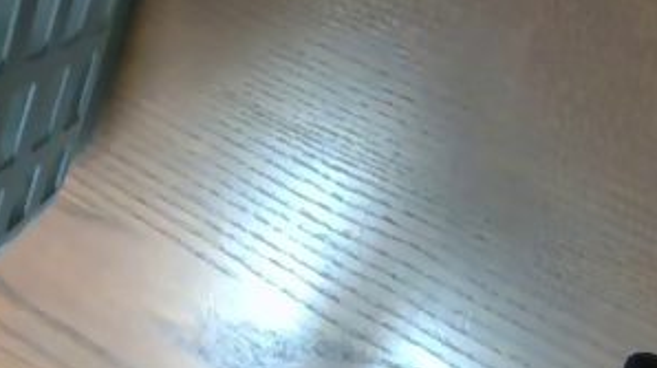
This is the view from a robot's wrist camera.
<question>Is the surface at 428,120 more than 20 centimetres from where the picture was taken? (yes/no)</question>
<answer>yes</answer>
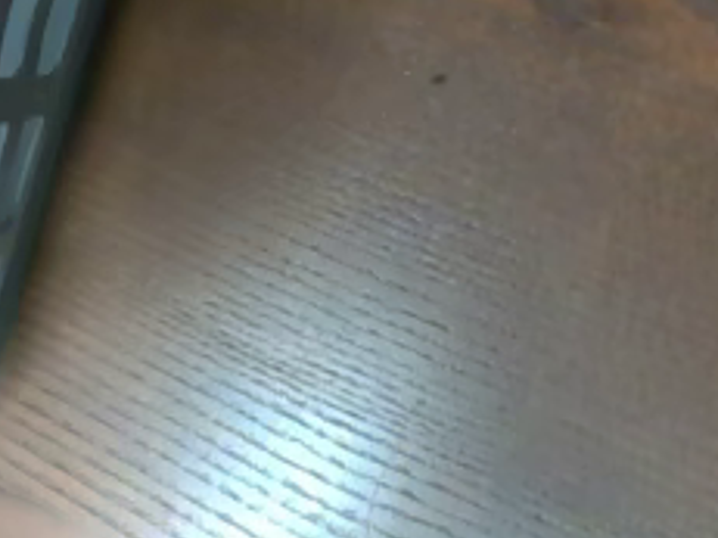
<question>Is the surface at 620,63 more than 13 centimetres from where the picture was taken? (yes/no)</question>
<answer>yes</answer>
